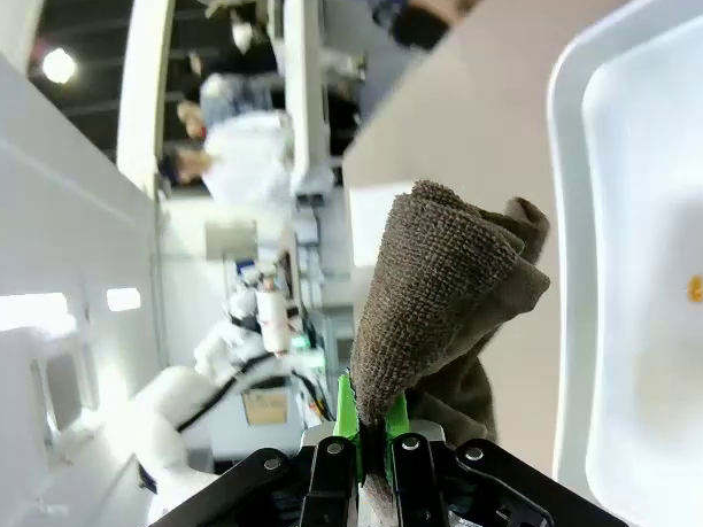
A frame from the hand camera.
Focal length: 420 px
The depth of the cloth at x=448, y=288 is eleven centimetres.
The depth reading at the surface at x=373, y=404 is eleven centimetres.
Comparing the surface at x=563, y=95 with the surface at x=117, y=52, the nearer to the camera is the surface at x=563, y=95.
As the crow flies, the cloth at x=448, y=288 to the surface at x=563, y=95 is twenty-four centimetres.
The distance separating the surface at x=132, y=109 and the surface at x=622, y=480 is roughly five hundred sixty-four centimetres.
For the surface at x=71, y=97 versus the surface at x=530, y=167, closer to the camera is the surface at x=530, y=167.
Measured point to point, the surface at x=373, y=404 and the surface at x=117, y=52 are five hundred ninety-four centimetres apart.
